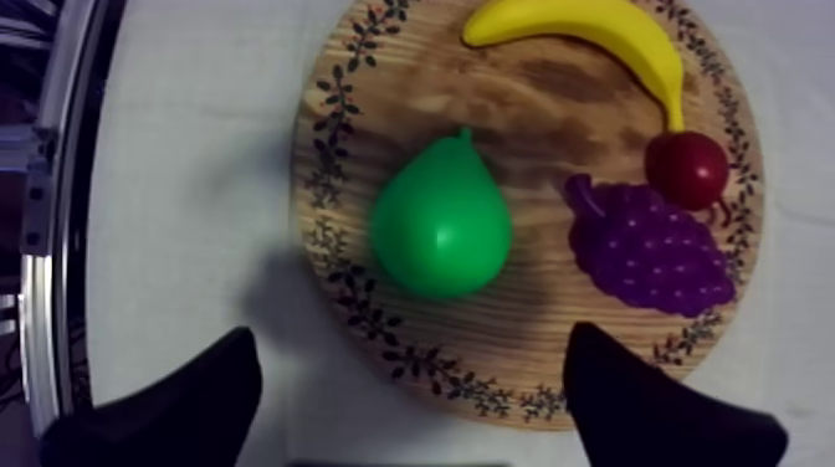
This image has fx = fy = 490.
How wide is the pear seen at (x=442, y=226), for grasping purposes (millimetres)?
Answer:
Around 61 mm.
